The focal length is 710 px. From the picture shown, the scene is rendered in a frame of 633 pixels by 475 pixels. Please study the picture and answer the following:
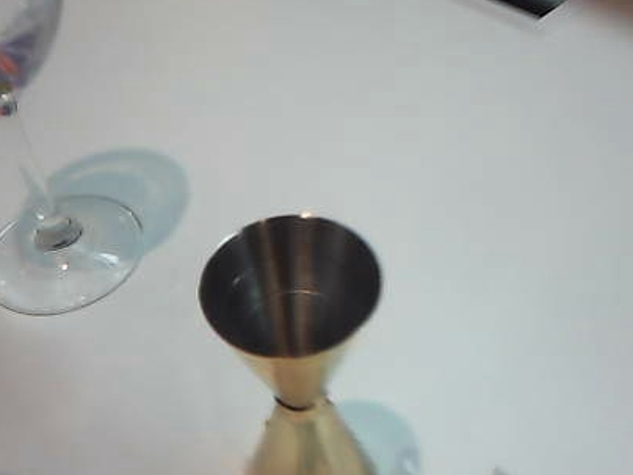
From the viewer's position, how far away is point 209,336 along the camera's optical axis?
0.31 meters

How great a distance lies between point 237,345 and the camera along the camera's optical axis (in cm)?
16.5

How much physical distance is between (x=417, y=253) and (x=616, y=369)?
0.10 meters

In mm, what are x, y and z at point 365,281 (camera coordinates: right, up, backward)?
(12, -10, -170)

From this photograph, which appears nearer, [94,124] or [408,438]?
[408,438]

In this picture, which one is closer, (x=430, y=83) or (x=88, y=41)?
(x=430, y=83)

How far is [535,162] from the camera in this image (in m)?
0.38

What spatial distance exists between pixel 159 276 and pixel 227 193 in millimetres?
61

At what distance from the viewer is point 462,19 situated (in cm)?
47.1

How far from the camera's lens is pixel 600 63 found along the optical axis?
1.415 ft

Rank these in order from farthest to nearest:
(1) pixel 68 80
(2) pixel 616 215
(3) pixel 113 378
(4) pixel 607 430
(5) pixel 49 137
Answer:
(1) pixel 68 80 → (5) pixel 49 137 → (2) pixel 616 215 → (3) pixel 113 378 → (4) pixel 607 430

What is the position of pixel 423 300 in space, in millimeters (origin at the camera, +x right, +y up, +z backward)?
(48, -28, -318)

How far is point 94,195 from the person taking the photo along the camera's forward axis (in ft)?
1.22

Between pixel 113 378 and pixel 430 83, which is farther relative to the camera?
pixel 430 83

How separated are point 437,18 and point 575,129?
0.14 meters

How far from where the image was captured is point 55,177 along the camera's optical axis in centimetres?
38.3

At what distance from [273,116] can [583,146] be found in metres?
0.17

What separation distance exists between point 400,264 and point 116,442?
14.4 centimetres

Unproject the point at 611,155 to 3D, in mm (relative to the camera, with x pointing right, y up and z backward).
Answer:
(157, 43, -375)

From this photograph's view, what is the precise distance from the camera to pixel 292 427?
0.725 feet

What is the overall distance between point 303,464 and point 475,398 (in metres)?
0.09

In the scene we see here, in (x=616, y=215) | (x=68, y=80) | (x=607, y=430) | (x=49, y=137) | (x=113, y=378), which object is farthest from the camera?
(x=68, y=80)

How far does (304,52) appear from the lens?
0.45 meters
